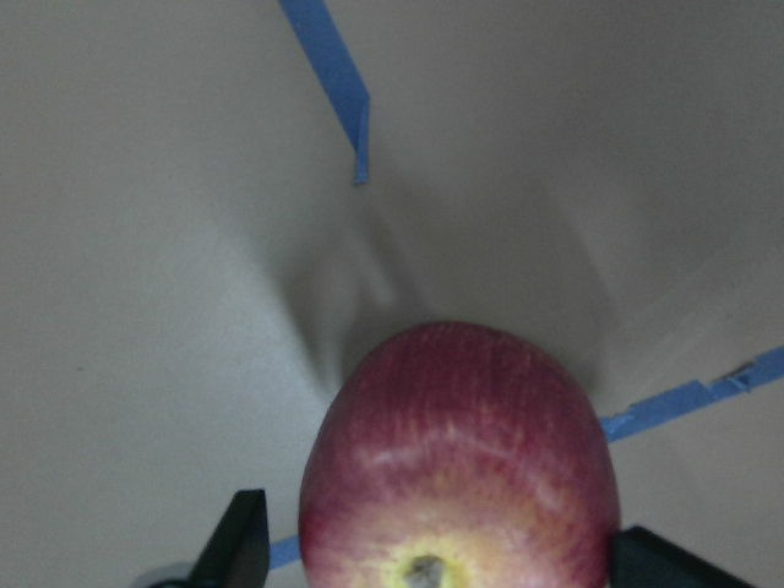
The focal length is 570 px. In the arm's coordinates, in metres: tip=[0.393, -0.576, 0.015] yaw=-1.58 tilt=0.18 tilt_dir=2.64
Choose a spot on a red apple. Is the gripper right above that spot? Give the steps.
Red apple: pixel (458, 472)
Going straight down, the gripper lands at: (437, 460)
Error right in the image ≈ 0.005 m
Error up in the image ≈ 0.032 m (as if seen from straight overhead; perspective puts the point's pixel below the landing spot)
Image right, in the arm's axes = (cos(yaw), sin(yaw)) = (cos(-1.58), sin(-1.58)) = (-0.009, -1.000)
Image up, in the arm's axes = (-sin(yaw), cos(yaw)) = (1.000, -0.009)
Move = error right × image right + error up × image up = 0.005 × (-0.009, -1.000) + 0.032 × (1.000, -0.009) = (0.032, -0.005) m
Goal = tip + move = (0.393, -0.576) + (0.032, -0.005) = (0.425, -0.581) m
Length of the move = √(0.032² + (-0.005)²) = 0.032 m
Lined up (within 0.02 m)? 0.032 ≥ 0.02, so no
